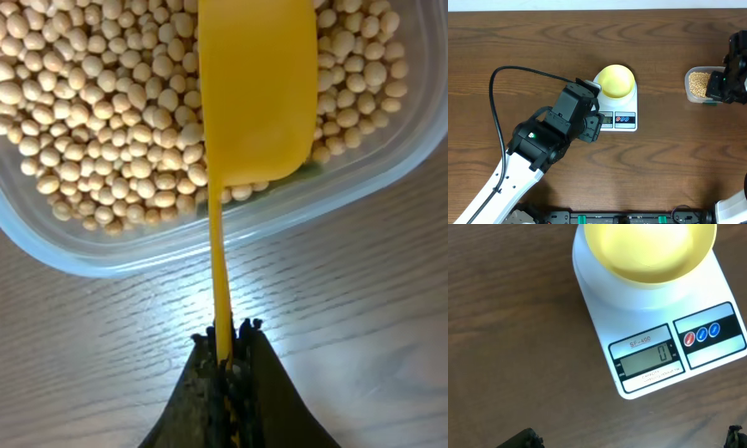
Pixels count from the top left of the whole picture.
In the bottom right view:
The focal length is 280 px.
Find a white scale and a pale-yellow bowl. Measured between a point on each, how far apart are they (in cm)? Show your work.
White scale: at (616, 294), depth ≈ 26.8 cm
Pale-yellow bowl: at (649, 234), depth ≈ 28.6 cm
Difference across the image ≈ 7.3 cm
Depth difference = 28.6 − 26.8 = 1.8 cm
Total distance = √(difference across the image² + depth difference²) = √(7.3² + 1.8²) = 7.5 cm
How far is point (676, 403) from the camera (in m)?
0.303
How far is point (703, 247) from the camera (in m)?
0.257
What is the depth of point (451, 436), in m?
0.294
